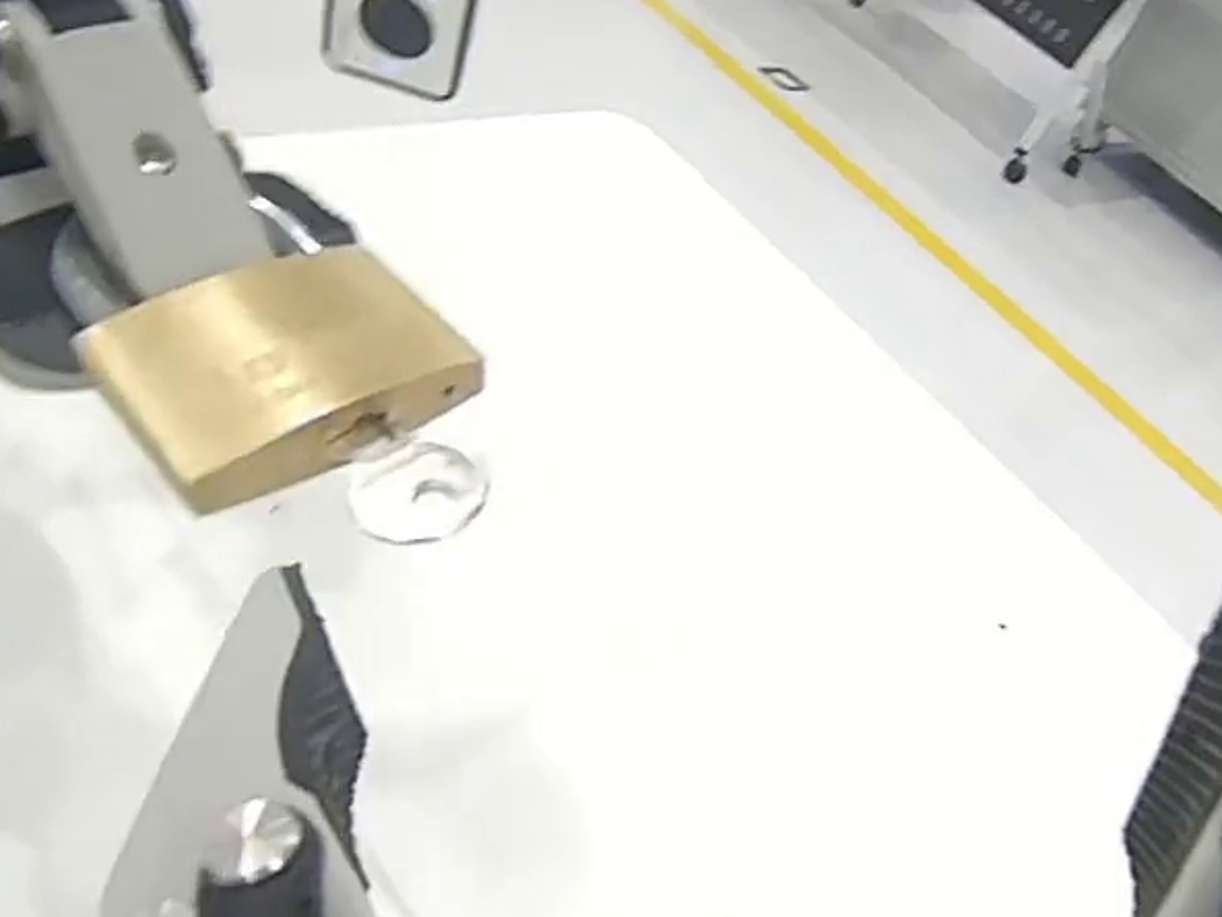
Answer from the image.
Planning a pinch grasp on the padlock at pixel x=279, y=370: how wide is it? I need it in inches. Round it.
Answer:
Looks like 2 in.
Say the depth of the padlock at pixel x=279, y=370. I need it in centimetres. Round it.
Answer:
The depth is 14 cm.
